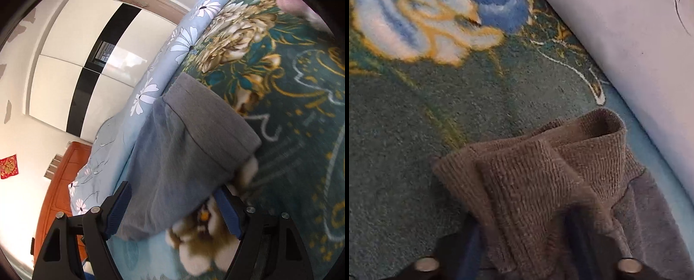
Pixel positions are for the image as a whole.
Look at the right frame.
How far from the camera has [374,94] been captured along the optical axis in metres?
0.118

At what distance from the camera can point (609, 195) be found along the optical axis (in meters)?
0.132

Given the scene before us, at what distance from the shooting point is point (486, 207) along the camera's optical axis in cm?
10.7

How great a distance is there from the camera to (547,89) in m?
0.191

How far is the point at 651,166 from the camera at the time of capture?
0.799 feet

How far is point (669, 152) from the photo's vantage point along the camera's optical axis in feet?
0.840

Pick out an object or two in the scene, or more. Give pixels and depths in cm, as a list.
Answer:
- ribbed cuff (542, 172): 11.0 cm

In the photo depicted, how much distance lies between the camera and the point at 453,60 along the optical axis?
0.154 metres

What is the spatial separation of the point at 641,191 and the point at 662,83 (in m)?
0.139

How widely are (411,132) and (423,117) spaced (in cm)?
1.0

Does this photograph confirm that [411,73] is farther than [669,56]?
No

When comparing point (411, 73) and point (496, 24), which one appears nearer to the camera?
point (411, 73)

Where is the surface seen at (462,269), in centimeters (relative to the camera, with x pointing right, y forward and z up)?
(-1.8, 7.8, -3.9)

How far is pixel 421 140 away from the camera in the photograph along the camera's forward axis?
0.124 m

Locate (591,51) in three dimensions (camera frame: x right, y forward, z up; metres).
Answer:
(0.064, 0.242, 0.081)

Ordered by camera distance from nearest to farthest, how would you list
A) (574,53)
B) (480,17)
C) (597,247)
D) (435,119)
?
(597,247) → (435,119) → (480,17) → (574,53)

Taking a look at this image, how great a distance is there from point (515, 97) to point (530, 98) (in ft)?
0.037
